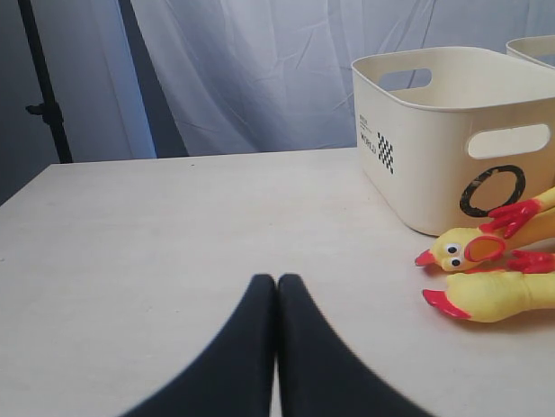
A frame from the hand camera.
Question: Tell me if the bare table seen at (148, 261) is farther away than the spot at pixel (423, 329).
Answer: yes

